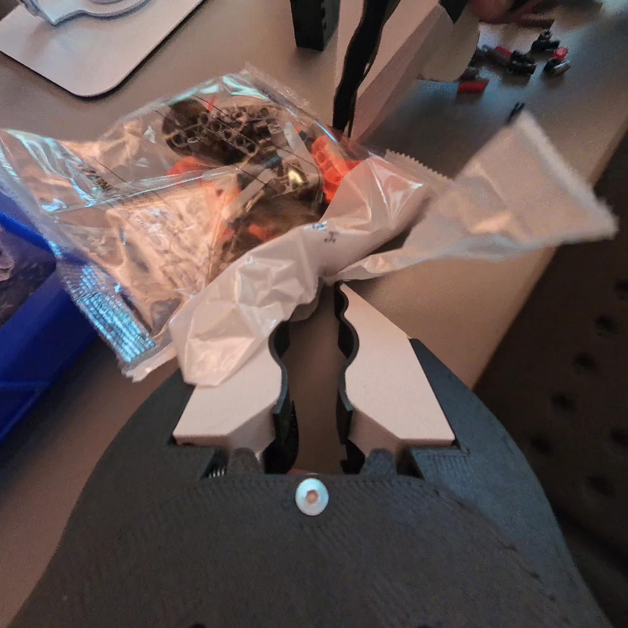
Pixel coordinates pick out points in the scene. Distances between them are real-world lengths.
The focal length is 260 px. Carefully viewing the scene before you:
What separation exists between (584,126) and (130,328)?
28.1 centimetres

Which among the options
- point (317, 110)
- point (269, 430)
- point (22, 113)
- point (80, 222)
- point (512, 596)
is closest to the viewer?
point (512, 596)

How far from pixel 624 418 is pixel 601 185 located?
5.11 inches

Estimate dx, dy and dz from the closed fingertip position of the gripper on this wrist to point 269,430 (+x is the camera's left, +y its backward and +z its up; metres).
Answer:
(0.012, 0.081, -0.047)

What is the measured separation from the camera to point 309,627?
36mm

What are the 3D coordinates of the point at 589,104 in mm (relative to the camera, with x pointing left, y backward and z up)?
(-181, -174, 138)

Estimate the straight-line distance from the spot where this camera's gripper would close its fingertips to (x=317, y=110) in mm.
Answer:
143

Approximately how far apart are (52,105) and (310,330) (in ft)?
0.972

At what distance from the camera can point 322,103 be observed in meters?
0.196

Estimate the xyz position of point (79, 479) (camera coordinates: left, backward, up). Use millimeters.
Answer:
(131, -147, -93)

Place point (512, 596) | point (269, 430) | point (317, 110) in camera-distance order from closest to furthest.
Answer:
point (512, 596), point (269, 430), point (317, 110)

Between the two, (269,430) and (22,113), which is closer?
(269,430)

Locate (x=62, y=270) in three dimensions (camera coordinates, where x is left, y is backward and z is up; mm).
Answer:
(101, -106, 17)

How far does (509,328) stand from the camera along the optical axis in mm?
143

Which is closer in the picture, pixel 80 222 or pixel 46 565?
pixel 80 222

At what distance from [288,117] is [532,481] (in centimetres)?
17.4

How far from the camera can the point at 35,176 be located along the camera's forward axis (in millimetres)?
107

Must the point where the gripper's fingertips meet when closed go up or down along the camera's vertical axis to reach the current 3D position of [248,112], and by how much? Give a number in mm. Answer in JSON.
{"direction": "up", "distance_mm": 93}

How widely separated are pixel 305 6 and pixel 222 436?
0.912 ft

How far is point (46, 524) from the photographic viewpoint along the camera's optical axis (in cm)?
14.3

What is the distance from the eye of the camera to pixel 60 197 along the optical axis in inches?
4.26

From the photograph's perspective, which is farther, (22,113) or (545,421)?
(22,113)

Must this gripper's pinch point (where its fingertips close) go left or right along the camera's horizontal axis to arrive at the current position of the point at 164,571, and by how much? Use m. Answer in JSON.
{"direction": "left", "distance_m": 0.023}

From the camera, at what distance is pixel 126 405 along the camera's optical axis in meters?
0.155

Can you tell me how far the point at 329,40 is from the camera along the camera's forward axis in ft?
0.694

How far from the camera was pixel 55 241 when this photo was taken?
0.103 meters
